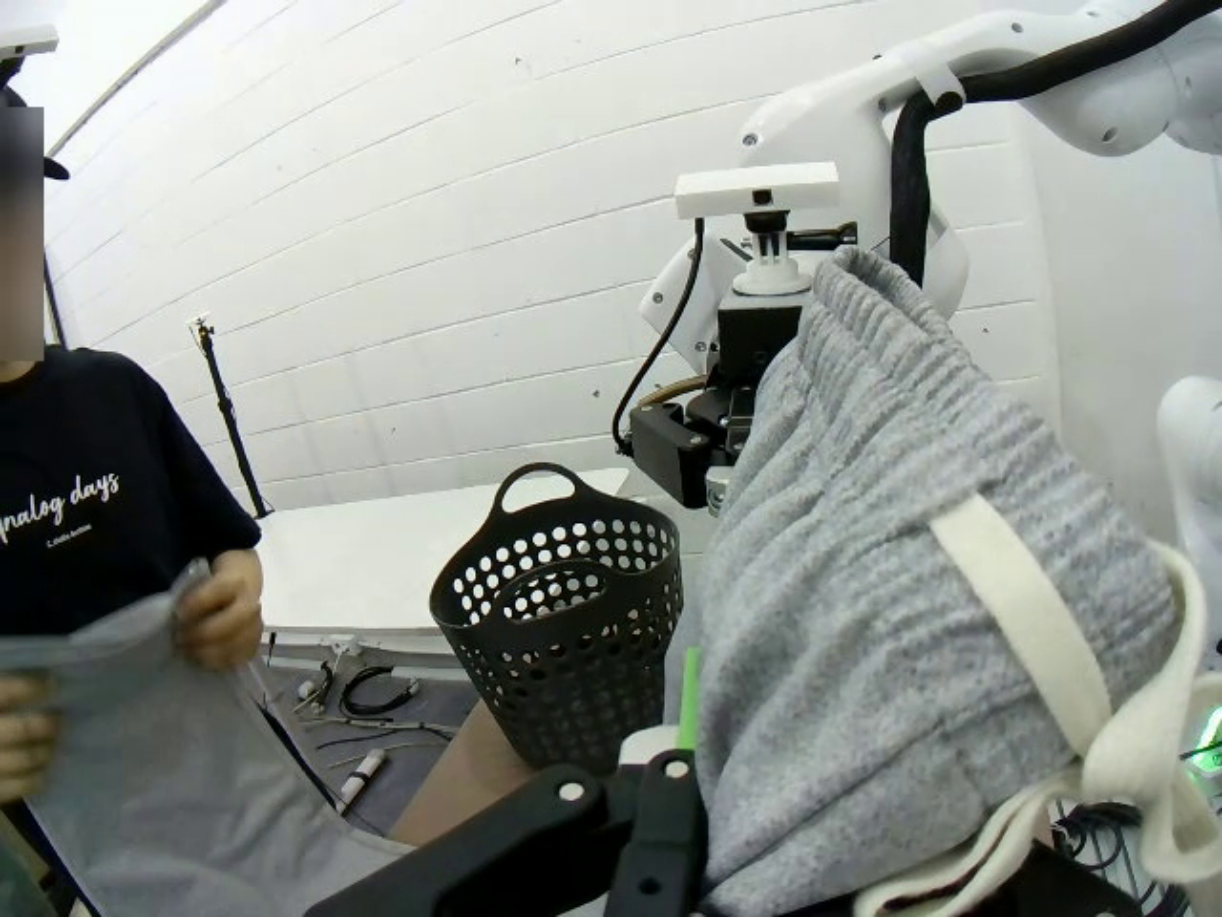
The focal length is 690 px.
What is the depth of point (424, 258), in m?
1.76
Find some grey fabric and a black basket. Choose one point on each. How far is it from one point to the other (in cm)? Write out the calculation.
Grey fabric: at (176, 807), depth ≈ 43.6 cm
Black basket: at (587, 549), depth ≈ 71.8 cm
Gap across the image ≈ 38.0 cm
Depth gap = 71.8 − 43.6 = 28.2 cm
Total distance = √(gap across the image² + depth gap²) = √(38.0² + 28.2²) = 47.3 cm
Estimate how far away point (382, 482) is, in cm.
202.7
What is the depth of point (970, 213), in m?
1.41
